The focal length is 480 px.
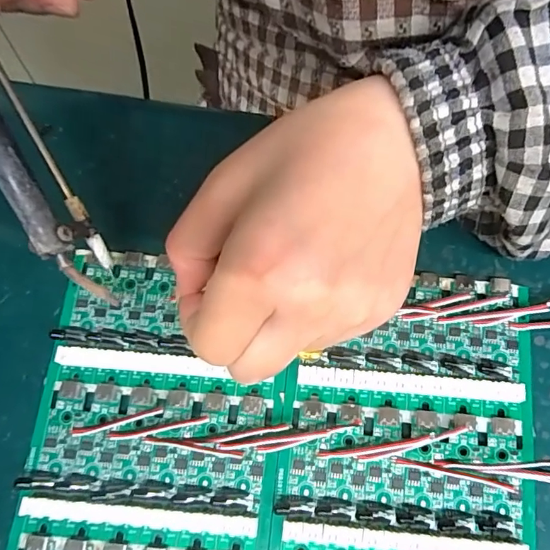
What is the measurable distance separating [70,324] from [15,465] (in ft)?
0.212

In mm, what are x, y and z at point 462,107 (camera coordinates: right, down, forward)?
(66, -58, 170)

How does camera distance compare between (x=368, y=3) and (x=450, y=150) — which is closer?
(x=450, y=150)

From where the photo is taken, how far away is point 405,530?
6.99 inches

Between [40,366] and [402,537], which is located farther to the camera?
[40,366]

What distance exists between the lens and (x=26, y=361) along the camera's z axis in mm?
226

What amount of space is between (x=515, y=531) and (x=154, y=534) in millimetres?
147

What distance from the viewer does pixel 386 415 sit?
196 mm

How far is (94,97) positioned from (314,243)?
0.567 feet

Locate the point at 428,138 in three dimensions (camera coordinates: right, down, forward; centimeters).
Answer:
(5.4, -4.7, 17.0)

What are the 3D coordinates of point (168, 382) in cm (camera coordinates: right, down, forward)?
(-4.7, 4.9, 21.3)

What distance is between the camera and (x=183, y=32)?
1.770 ft

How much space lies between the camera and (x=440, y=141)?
0.558ft

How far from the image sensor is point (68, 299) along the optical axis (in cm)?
23.2

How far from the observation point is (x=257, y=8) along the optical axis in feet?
0.964

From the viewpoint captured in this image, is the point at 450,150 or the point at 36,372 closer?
the point at 450,150

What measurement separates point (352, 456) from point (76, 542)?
0.117 m

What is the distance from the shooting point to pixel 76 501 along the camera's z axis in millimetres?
192

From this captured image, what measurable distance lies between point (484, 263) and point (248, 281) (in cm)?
12.6

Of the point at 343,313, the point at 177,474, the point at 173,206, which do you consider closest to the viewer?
the point at 343,313

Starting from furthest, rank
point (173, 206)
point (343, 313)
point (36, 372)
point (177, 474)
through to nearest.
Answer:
point (173, 206) > point (36, 372) > point (177, 474) > point (343, 313)

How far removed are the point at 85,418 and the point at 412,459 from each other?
0.142m

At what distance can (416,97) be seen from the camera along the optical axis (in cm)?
17.0
